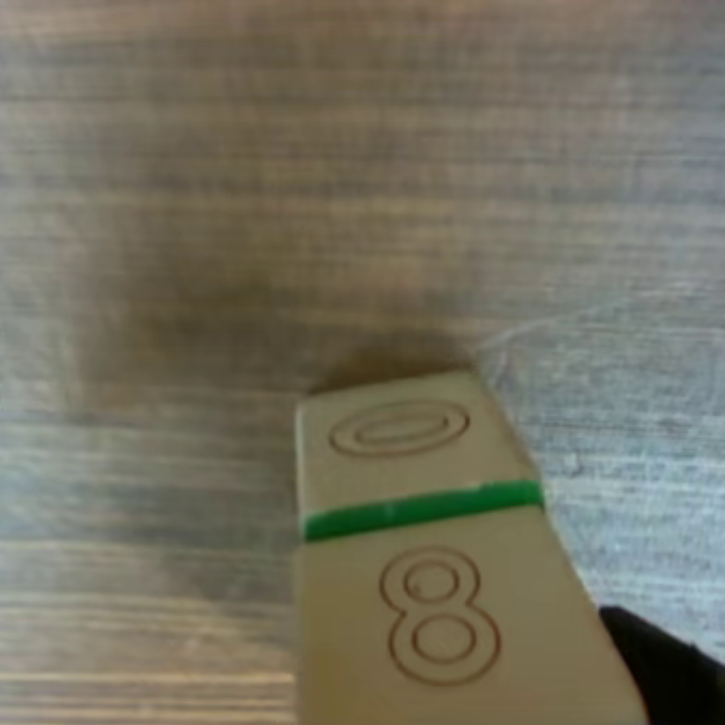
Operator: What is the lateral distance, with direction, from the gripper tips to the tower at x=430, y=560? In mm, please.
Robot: It comes to 20 millimetres to the right.
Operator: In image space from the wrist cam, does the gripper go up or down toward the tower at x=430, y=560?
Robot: Direction: up.
